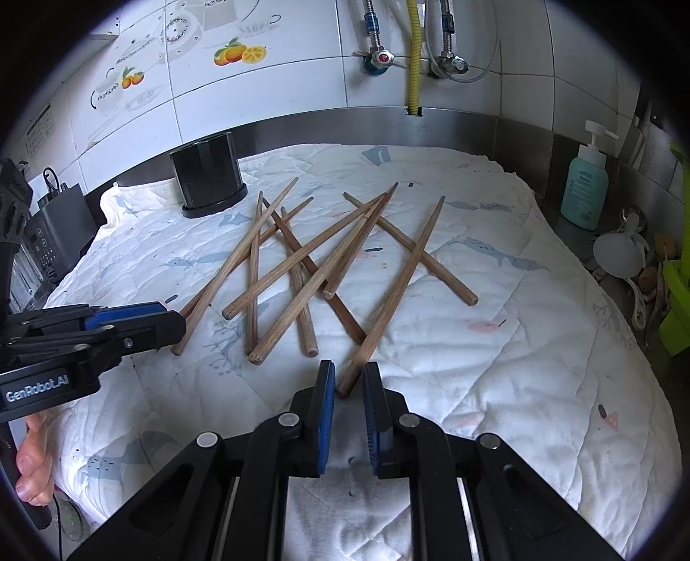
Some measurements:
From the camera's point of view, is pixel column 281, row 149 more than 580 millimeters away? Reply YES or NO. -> NO
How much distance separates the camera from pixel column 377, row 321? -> 153 millimeters
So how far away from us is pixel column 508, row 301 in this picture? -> 160 millimeters
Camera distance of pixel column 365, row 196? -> 315 millimeters
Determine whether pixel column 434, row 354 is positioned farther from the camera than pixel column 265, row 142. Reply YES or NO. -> NO
